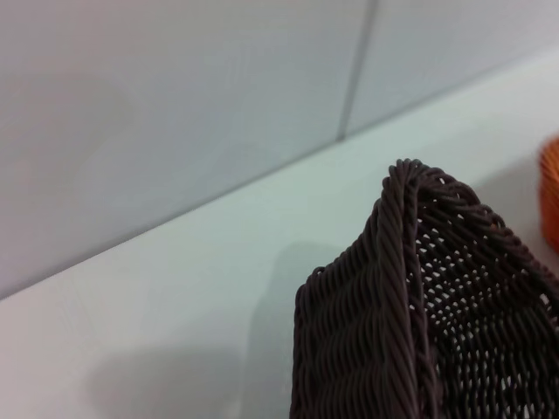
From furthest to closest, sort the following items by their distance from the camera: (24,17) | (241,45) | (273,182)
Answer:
(273,182) > (241,45) > (24,17)

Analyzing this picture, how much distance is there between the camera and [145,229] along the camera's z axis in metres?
0.467

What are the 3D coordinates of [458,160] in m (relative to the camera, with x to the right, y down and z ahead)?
(0.188, -0.053, 0.547)

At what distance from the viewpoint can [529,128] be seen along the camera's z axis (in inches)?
22.79

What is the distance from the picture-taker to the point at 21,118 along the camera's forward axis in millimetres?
312

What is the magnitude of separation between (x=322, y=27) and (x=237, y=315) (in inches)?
9.23

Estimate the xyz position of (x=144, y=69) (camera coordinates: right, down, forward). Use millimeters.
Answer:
(-81, -90, 338)

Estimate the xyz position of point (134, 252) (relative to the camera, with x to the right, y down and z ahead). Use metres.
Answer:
(-0.119, 0.035, 0.459)

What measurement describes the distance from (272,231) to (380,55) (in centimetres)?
18.6

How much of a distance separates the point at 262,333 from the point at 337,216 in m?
0.133

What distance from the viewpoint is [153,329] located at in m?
0.420

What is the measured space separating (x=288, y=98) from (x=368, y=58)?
85 mm

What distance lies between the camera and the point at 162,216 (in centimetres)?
46.8

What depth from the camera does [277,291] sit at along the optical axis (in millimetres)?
442

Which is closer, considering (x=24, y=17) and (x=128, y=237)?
(x=24, y=17)

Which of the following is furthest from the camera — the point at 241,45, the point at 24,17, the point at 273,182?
the point at 273,182

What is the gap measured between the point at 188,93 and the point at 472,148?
324 mm

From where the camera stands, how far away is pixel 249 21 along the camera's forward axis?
0.358 meters

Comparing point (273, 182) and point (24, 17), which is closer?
point (24, 17)

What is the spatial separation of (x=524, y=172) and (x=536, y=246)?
0.092 metres

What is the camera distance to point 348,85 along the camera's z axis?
0.486 metres

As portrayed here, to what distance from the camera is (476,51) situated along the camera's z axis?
1.919 feet
